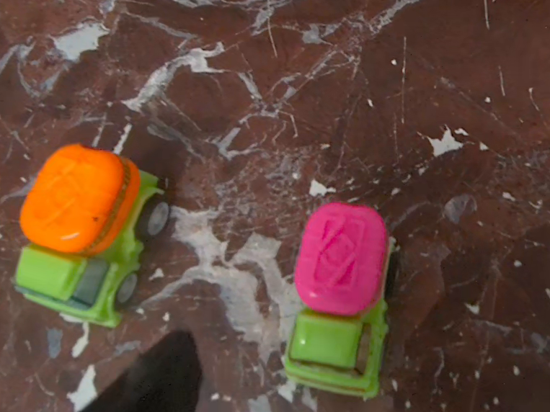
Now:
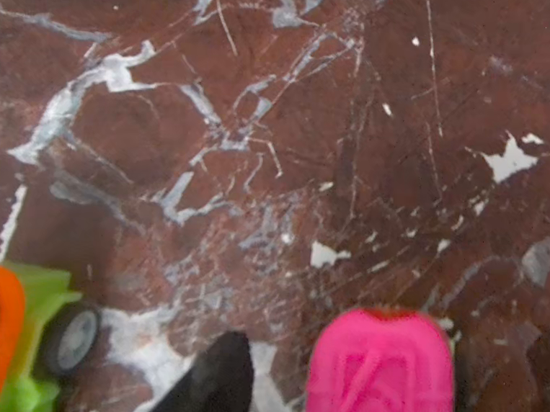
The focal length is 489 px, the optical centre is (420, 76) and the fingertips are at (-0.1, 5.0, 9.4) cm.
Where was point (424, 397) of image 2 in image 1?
[368, 246]
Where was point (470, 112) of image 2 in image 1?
[423, 110]
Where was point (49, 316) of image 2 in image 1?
[146, 198]
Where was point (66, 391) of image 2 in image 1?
[145, 252]
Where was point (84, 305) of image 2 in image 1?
[163, 199]
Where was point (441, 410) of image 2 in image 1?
[377, 255]
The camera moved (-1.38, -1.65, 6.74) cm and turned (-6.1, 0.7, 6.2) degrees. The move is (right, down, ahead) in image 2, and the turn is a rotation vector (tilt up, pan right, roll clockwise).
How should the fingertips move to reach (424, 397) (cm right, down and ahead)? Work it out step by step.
Match in image 1: (368, 246)
Lens distortion: small
Without the rotation = (368, 246) rotated by (6.1, -0.7, -6.2) degrees = (379, 195)
Shift in y = 195 - 397 = -202 px
Pixels from centre = 195 - 76 = 119 px
Depth = (focal length * move down - pixels from centre * move ahead) / shift = (489 * (-1.65) - 119 * 6.74) / (-202) = (-806.85 - 802.06) / (-202) = -1608.91 / (-202) = 8.0 cm
Right of the camera ≈ 0.1 cm
Down from the camera ≈ 4.9 cm
From the fingertips = (right, down, depth) - fingertips = (0.1, 4.9, 8.0) - (-0.1, 5.0, 9.4) = (0.2, -0.1, -1.4) cm
Would closing now pinch that exact spot? yes
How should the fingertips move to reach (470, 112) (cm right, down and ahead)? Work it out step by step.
Match in image 1: (423, 110)
Lens distortion: small
Without the rotation = (423, 110) rotated by (6.1, -0.7, -6.2) degrees = (418, 58)
Shift in y = 58 - 112 = -54 px
Pixels from centre = 58 - 76 = -18 px
Depth = (focal length * move down - pixels from centre * move ahead) / shift = (489 * (-1.65) - (-18) * 6.74) / (-54) = (-806.85 - (-121.32)) / (-54) = -685.53 / (-54) = 12.7 cm
Right of the camera = (x - centre x) * depth / focal length = (470 - 420) * 12.7 / 489 = 1.3 cm
Down from the camera = (y - centre y) * depth / focal length = (112 - 76) * 12.7 / 489 = 0.9 cm
From the fingertips = (right, down, depth) - fingertips = (1.3, 0.9, 12.7) - (-0.1, 5.0, 9.4) = (1.4, -4.1, 3.3) cm
Would closing now pinch that exact spot? no
